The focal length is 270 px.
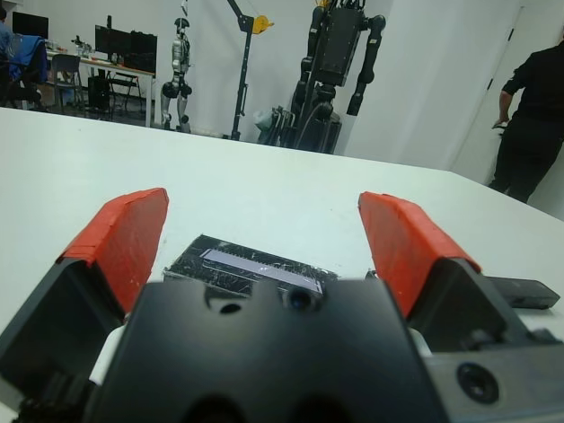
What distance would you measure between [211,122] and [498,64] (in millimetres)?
2272

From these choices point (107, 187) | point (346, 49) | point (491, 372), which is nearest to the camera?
point (491, 372)

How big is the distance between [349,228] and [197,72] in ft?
8.033

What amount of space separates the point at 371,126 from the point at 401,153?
0.344 metres

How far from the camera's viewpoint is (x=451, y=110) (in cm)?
214.3

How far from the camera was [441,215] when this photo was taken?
439 mm

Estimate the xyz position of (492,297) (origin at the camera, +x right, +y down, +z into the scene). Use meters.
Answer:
(0.051, 0.021, 0.067)

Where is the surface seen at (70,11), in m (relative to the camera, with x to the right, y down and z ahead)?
(-2.077, -1.975, 2.539)

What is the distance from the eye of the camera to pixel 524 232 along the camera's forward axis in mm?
463

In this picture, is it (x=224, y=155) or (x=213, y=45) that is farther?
(x=213, y=45)

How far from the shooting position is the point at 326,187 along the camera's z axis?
45.1 centimetres

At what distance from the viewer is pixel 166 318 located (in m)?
0.050

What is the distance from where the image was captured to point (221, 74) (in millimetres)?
2342

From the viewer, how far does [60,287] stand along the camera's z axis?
6.3cm

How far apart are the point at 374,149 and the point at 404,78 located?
0.516 m

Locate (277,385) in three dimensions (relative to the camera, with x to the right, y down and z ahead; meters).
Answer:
(-0.001, 0.028, 0.042)

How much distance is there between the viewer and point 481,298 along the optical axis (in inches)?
2.68

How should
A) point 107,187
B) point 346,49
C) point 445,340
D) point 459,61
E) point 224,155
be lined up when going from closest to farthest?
point 445,340, point 107,187, point 224,155, point 346,49, point 459,61

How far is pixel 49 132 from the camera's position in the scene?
39.8 centimetres

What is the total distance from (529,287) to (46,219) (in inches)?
17.20

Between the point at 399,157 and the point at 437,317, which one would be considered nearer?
the point at 437,317

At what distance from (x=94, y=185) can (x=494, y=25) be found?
269.7 centimetres

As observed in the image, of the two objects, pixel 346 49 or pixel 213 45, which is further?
pixel 213 45
